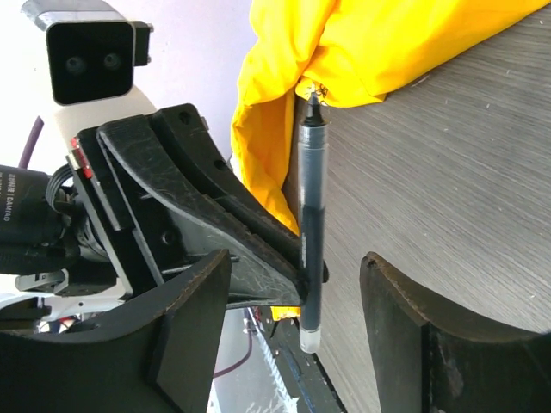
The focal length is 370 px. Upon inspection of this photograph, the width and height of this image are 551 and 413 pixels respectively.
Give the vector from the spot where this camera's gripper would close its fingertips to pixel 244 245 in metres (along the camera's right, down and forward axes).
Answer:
(-0.020, -0.003, 0.011)

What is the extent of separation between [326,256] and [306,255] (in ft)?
1.18

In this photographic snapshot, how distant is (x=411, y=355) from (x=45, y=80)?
19.4 centimetres

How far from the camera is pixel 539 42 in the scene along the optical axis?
0.810 ft

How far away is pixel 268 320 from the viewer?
65.2 centimetres

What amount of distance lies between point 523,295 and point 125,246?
0.26 meters

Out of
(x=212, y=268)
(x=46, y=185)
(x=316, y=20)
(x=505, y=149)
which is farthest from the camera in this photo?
(x=316, y=20)

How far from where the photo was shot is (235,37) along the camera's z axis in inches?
29.93

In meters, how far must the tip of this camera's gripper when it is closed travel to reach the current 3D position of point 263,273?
0.02

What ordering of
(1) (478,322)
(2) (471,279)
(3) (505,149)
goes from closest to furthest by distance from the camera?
(1) (478,322)
(3) (505,149)
(2) (471,279)

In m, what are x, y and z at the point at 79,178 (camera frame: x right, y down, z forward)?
(-0.094, -0.013, 0.186)

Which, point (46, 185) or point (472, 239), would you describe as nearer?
point (46, 185)

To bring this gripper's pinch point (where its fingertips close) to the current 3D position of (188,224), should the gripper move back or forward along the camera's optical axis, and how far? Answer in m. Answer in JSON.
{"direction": "forward", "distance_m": 0.034}

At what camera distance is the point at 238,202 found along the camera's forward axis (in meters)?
0.18

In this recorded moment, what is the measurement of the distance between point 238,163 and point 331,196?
145 millimetres

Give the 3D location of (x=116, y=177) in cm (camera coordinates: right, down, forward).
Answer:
(-7.5, -1.4, 18.2)

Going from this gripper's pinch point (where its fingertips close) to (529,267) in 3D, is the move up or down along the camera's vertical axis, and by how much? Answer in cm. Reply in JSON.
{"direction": "down", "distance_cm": 2.3}

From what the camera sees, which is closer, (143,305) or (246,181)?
(143,305)

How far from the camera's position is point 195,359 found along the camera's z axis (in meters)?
0.10

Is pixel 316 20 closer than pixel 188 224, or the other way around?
pixel 188 224

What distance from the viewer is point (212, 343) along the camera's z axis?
0.388 feet

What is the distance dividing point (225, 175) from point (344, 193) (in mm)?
290

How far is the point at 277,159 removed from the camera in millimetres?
593

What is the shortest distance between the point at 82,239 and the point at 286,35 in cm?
32.8

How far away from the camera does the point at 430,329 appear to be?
69 millimetres

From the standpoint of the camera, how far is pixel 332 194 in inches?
19.10

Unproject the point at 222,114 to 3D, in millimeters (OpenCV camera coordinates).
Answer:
(-115, -202, 833)
